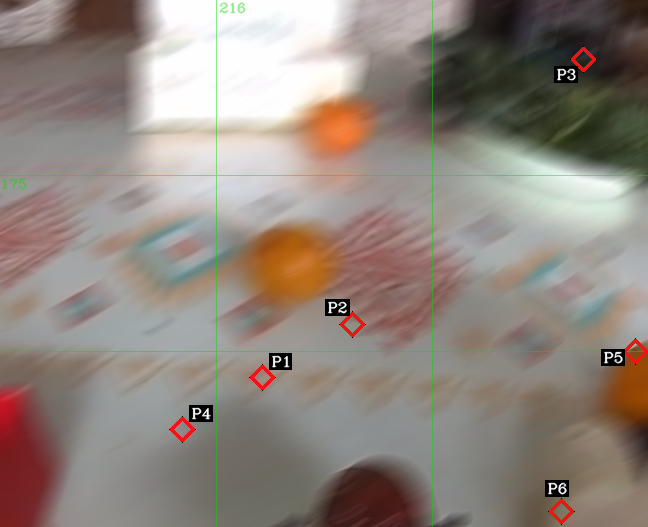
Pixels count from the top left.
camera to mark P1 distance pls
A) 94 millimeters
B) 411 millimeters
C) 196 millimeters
C
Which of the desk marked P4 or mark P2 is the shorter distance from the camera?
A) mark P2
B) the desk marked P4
B
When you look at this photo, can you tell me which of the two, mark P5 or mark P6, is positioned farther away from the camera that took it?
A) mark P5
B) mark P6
A
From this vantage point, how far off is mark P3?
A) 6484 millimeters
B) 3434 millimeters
B
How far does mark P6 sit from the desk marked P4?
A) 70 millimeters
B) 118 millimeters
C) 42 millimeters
B
